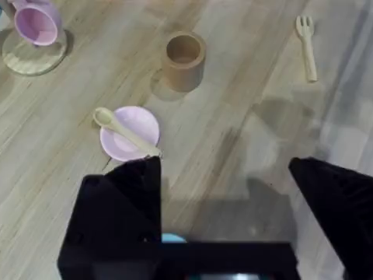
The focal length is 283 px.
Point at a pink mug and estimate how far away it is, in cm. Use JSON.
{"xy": [37, 22], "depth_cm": 38.1}
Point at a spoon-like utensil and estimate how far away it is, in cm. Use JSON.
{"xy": [125, 133], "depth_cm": 37.1}
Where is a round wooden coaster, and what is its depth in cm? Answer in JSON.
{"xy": [32, 57], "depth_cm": 42.8}
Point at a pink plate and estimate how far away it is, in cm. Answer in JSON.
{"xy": [139, 123], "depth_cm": 38.5}
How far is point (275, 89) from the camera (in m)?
0.397
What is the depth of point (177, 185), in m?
0.360
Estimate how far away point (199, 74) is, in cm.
37.8
